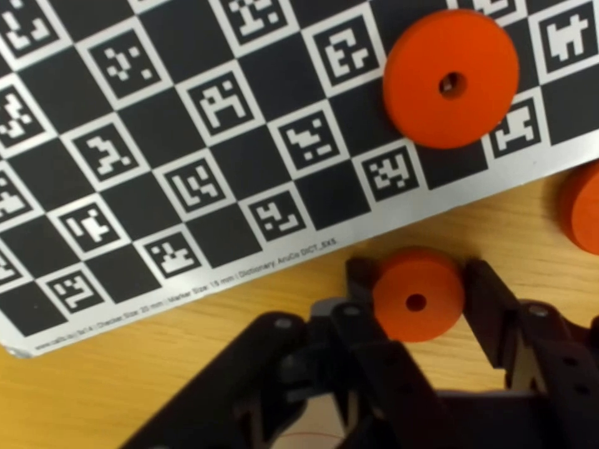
Which is farther from the spot the photo was taken from, the orange circle at 415,305 or the spot at 429,93? Answer: The orange circle at 415,305 is further away.
Identify whichever of the spot at 243,361 and the spot at 564,112 lies farther from the camera. Answer: I think the spot at 564,112.
In this picture, how far from the camera is the spot at 179,231? (Unit: millimeters) Answer: It's 161 mm away.
How far is the spot at 133,415 from where the picture was taken? (Unit: millimeters) Answer: Maybe 205 mm.
